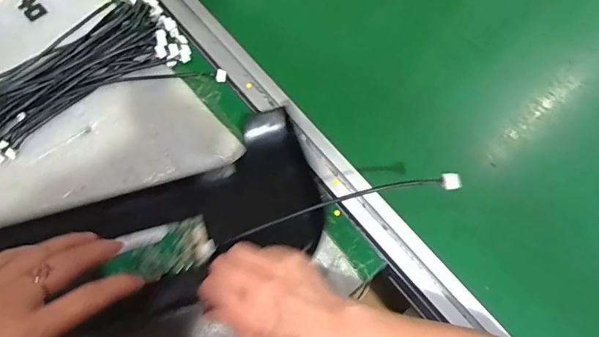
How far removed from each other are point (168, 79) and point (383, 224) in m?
0.319

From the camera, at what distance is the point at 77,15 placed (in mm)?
564

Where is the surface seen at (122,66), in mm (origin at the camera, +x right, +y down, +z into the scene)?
(-222, -128, 525)

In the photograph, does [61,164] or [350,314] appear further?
[61,164]

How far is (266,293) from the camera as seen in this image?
1.064 feet

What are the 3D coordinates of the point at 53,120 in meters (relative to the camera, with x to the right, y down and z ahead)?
(-0.293, -0.057, 0.499)

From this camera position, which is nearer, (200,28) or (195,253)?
(195,253)

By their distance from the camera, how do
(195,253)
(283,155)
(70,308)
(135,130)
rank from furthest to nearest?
(135,130) > (283,155) > (195,253) > (70,308)

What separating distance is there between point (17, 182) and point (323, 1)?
502 millimetres

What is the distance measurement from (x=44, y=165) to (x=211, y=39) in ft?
0.849

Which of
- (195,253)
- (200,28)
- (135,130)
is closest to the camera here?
(195,253)

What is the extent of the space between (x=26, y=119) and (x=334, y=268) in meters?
0.396

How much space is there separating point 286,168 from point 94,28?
1.067 ft

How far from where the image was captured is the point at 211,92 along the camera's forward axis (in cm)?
52.9

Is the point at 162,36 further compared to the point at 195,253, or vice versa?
the point at 162,36

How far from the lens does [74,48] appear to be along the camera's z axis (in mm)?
522

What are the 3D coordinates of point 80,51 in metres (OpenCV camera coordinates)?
(-0.273, -0.145, 0.521)

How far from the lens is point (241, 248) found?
1.153 ft

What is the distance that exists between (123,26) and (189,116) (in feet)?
0.511

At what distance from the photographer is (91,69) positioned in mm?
514

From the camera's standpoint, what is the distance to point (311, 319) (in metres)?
0.331

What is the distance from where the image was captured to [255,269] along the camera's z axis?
0.335 m

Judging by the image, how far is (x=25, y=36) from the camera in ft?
1.782
